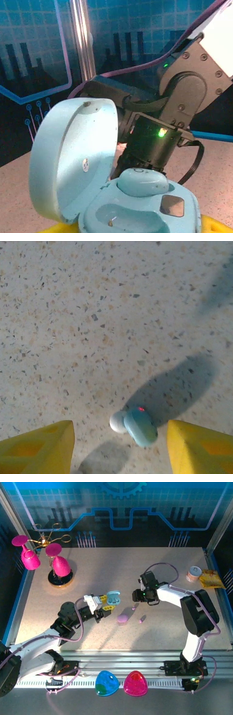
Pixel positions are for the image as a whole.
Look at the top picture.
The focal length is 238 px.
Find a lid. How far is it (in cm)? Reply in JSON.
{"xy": [72, 155], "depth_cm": 8.5}
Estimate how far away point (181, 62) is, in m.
0.227
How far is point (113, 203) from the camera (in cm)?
8.0
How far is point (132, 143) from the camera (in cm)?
27.7
